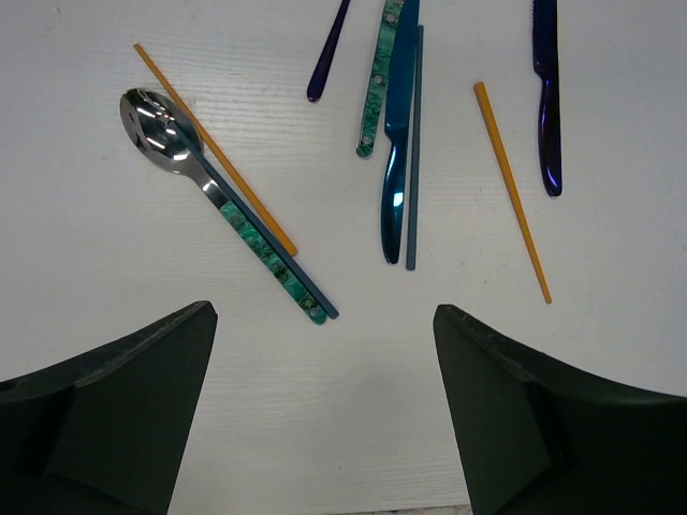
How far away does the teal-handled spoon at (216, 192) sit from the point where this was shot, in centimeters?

30.3 centimeters, roughly.

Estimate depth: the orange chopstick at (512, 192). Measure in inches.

Depth: 13.1 inches.

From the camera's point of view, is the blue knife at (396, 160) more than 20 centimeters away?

yes

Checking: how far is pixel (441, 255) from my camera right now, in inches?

The depth is 13.1 inches.

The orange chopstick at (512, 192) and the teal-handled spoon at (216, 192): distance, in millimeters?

It comes to 229 millimeters.

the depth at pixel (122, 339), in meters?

Approximately 0.105 meters.

